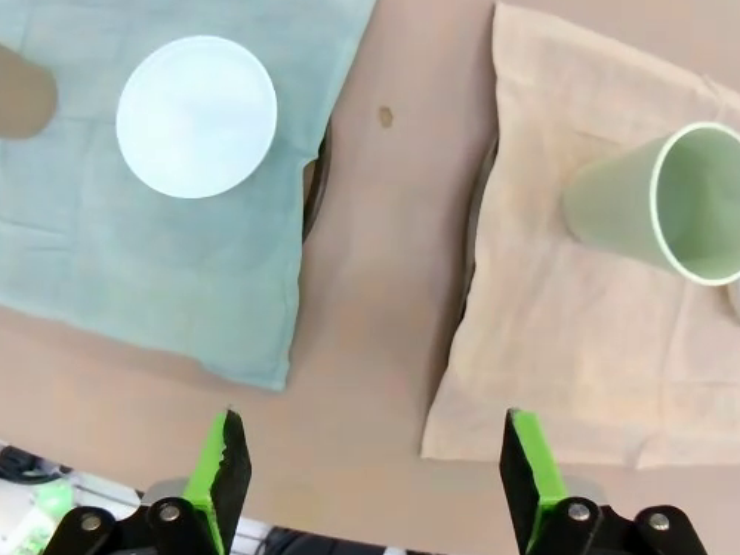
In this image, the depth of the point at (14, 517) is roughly 51.5cm.
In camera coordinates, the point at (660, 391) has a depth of 41.6cm.
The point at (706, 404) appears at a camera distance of 41.6cm.
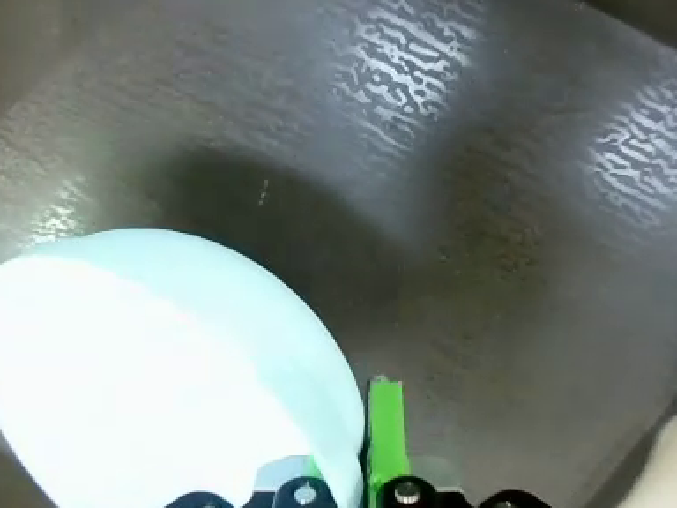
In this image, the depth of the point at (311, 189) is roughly 16.6cm.
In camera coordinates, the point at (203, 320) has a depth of 11.3cm.
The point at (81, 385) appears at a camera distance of 15.9cm.
